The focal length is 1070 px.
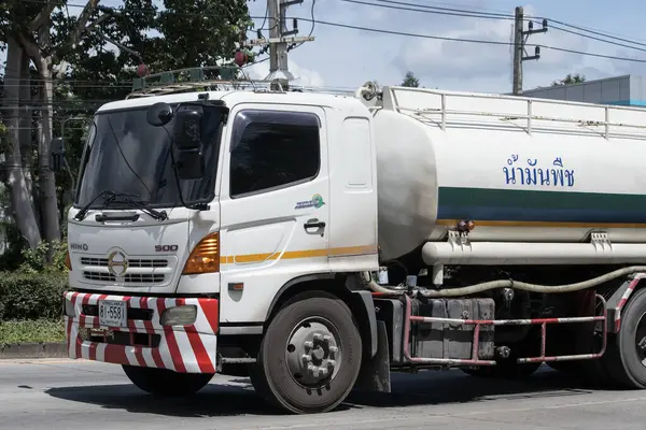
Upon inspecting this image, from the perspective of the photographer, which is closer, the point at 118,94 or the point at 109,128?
the point at 109,128

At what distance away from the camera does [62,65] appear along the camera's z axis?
27.5m

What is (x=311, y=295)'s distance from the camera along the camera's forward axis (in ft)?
31.3

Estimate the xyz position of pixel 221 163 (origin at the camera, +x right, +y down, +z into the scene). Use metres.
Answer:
(-0.85, -0.43, 8.98)

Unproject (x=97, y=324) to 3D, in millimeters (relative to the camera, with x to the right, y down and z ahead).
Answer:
(-1994, 966, 9469)

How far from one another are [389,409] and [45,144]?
18.2m

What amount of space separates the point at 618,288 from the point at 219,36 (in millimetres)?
16462

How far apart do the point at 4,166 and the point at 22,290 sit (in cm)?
908

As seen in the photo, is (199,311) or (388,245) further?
(388,245)

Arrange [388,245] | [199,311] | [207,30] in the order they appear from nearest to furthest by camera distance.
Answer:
[199,311], [388,245], [207,30]

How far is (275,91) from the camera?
31.7 ft

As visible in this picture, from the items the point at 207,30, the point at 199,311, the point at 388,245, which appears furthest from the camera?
the point at 207,30

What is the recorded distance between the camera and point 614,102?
40000 millimetres

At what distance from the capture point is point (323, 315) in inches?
374

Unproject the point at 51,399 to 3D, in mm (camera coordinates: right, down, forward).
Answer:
(-2624, 1782, 10336)

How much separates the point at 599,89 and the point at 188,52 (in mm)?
21160

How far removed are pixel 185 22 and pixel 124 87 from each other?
2441 millimetres

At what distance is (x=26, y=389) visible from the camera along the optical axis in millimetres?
11227

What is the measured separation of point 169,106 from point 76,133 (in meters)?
16.9

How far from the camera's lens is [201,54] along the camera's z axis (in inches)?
1069

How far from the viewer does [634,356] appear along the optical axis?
1177 cm

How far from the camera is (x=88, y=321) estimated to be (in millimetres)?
9555

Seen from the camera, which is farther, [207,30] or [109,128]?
[207,30]
